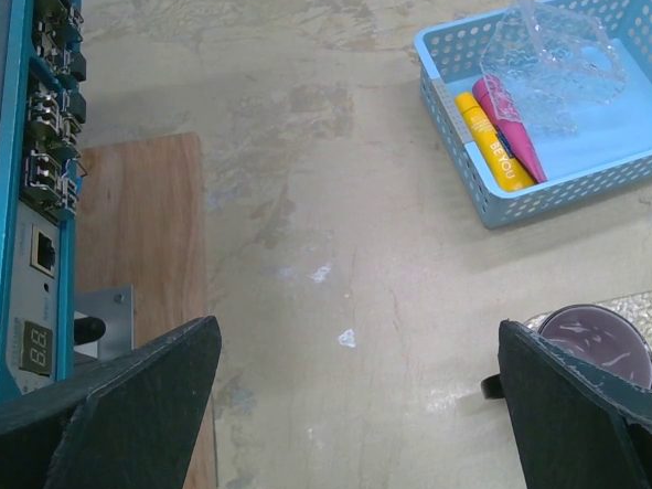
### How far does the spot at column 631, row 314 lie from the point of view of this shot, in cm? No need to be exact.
42 centimeters

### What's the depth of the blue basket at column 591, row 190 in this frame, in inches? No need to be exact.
18 inches

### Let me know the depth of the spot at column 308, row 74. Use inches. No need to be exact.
23 inches

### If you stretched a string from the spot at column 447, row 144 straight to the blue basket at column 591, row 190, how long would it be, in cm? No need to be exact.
16 centimeters

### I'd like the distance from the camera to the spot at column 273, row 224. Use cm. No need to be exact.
50 centimeters

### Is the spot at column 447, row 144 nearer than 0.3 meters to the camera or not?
No

